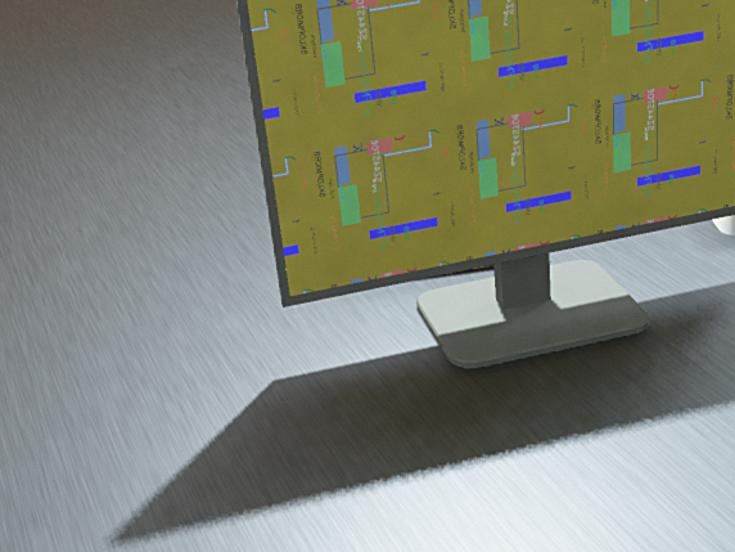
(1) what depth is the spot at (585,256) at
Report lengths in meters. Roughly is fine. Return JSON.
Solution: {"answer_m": 1.4}
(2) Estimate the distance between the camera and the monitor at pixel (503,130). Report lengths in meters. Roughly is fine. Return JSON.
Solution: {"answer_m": 1.2}
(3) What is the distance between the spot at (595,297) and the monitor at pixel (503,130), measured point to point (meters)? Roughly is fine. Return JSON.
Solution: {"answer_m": 0.2}
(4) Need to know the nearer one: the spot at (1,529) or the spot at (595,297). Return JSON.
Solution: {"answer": "spot at (1,529)"}
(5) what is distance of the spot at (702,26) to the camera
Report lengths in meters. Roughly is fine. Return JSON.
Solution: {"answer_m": 1.2}
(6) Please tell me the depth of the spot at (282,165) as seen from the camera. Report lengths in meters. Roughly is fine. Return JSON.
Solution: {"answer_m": 1.2}
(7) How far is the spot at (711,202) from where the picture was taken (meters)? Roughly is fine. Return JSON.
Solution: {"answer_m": 1.3}
